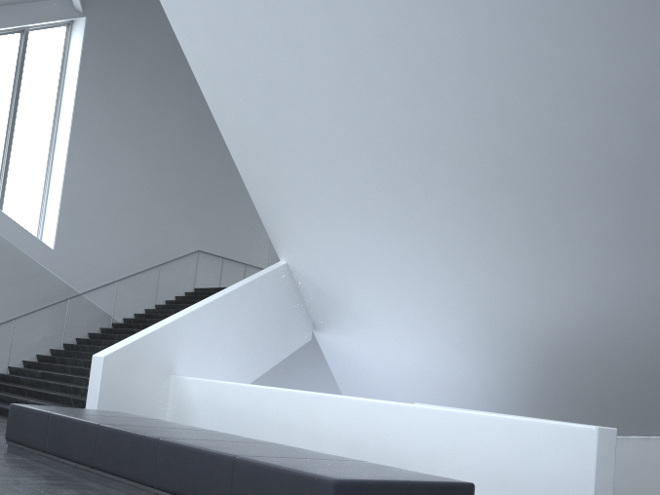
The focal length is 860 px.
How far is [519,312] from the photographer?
42.9 ft

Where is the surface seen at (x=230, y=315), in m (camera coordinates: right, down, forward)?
(-1.89, 1.29, 16.31)

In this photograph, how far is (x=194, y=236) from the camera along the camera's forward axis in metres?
24.6

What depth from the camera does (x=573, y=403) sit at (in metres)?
13.8

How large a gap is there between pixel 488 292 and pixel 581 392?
2066 millimetres

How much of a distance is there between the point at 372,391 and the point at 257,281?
14.9ft

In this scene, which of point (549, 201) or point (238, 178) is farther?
point (238, 178)

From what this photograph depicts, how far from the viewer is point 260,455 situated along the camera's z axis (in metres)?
6.91

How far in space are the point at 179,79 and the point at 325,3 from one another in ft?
44.6

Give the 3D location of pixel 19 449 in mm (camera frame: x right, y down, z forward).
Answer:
(-3583, 2331, 9667)

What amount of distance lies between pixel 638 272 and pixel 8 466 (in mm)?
7475

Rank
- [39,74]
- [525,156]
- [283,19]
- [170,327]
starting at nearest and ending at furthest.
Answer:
[525,156], [283,19], [170,327], [39,74]

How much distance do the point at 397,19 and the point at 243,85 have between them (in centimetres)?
446

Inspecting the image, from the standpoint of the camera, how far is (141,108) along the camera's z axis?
22.9 metres

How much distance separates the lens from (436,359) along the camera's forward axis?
642 inches

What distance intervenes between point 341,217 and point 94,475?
7774 mm

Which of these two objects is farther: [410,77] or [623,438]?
[623,438]

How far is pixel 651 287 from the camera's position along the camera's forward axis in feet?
34.6

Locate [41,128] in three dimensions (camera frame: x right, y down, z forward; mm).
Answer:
(-7045, -2923, 20786)

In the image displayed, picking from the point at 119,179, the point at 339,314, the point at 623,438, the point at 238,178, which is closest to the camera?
the point at 623,438

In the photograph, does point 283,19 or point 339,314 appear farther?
point 339,314

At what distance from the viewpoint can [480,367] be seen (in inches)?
600

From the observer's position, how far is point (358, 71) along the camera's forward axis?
11.8 m
